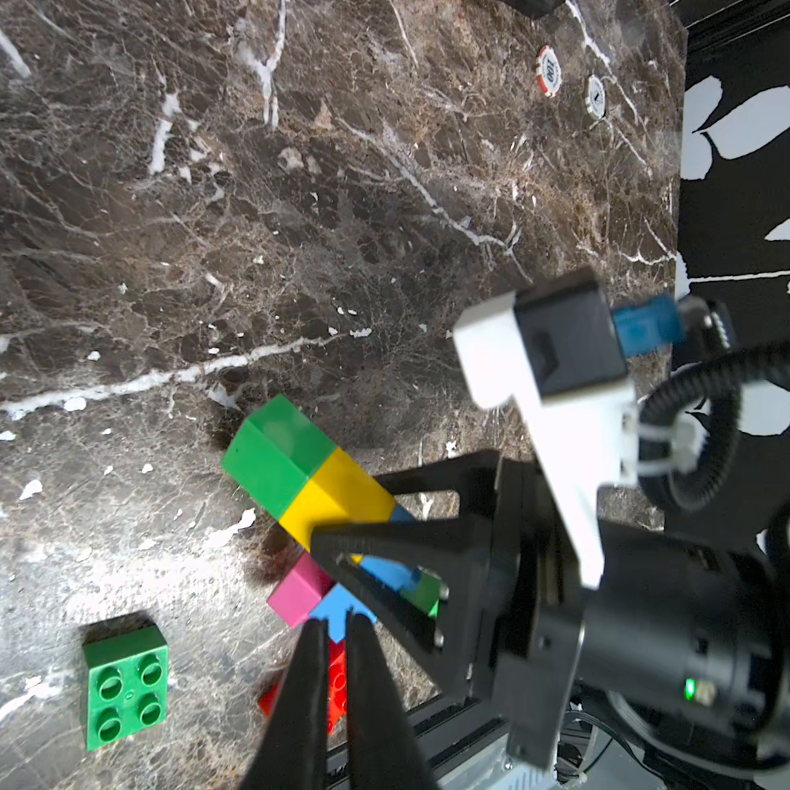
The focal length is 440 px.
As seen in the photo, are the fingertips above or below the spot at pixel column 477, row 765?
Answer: above
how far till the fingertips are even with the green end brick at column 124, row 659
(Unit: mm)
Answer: about 55 millimetres
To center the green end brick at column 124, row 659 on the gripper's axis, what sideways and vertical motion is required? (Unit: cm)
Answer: left by 9 centimetres; down by 9 centimetres
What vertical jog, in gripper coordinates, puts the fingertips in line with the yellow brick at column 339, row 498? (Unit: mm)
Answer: down by 33 millimetres
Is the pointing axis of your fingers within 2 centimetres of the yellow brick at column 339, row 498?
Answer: no
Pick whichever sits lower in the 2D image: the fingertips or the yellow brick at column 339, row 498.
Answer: the fingertips
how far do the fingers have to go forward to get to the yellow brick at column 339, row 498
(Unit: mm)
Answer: about 80 millimetres
